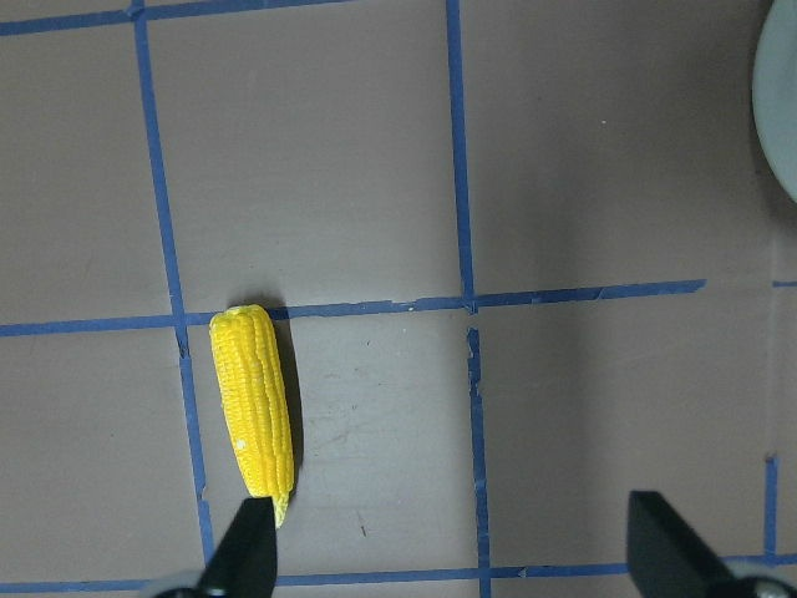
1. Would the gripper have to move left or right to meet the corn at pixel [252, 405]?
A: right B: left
B
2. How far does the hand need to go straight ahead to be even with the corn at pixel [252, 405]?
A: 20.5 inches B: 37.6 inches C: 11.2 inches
C
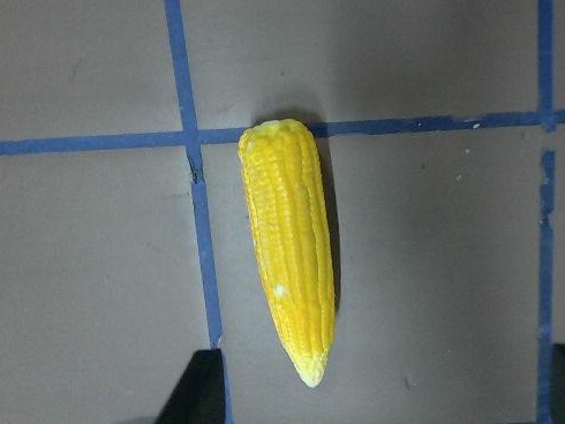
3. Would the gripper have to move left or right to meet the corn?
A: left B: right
A
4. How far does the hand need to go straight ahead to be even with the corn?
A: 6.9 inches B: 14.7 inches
A
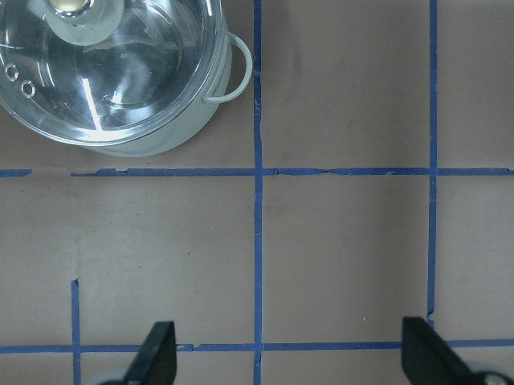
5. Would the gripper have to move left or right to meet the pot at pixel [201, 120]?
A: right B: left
B
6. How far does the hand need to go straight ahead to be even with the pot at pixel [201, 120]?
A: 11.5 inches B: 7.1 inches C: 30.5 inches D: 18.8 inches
A
